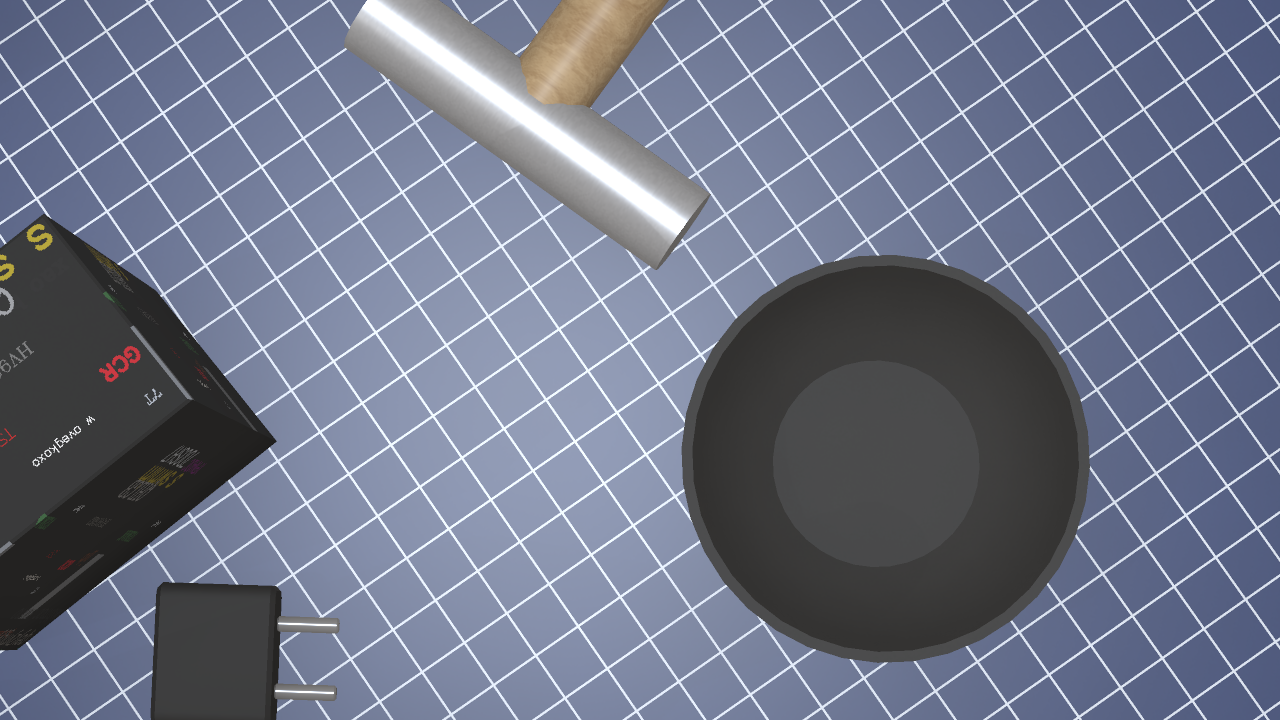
**Question:** At what distance from the camera does pixel (179, 676) appear?
**Answer:** 0.827 meters

**Question:** please estimate depth for the bowl at (885, 458)
**Answer:** 0.847 meters

**Question:** Distance between the bowl at (885, 458) and the charger at (225, 652) please
**Answer:** 0.195 meters

**Question:** how far away is the charger at (225, 652) from the camera in this shot
**Answer:** 0.828 meters

**Question:** In the actual world, pixel (631, 170) is how far from pixel (378, 155)?
**Answer:** 0.078 meters

**Question:** What distance separates pixel (1069, 410) from the camera?
**Answer:** 0.818 meters

**Question:** How far from pixel (167, 328) is pixel (1069, 410)?
**Answer:** 0.247 meters

**Question:** Give me the range from the camera to pixel (378, 155).
**Answer:** 0.858 meters

